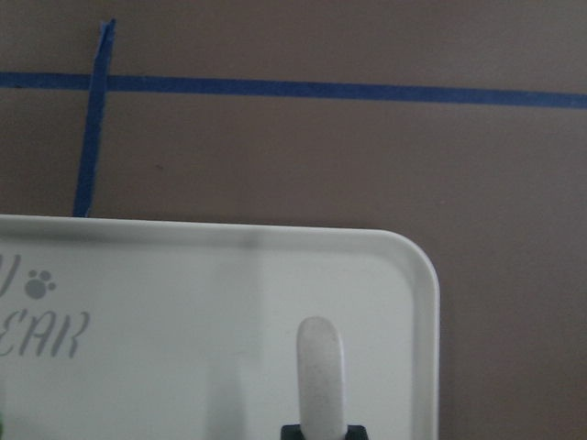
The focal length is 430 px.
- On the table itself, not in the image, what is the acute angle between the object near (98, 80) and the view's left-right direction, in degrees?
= 87
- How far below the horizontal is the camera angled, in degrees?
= 80
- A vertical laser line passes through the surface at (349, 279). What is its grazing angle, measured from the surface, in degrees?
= 90
